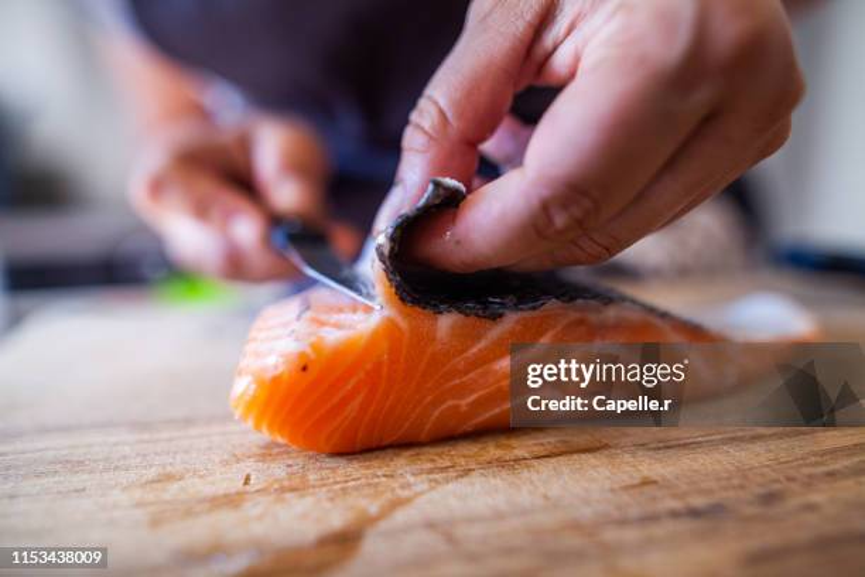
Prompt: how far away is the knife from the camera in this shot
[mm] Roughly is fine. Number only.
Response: 279

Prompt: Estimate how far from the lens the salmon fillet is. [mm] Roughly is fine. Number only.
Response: 218

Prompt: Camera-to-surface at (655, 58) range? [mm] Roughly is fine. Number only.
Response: 174

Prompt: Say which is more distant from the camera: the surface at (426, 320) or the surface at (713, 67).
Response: surface at (426, 320)

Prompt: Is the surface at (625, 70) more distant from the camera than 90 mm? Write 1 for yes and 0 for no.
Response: 1

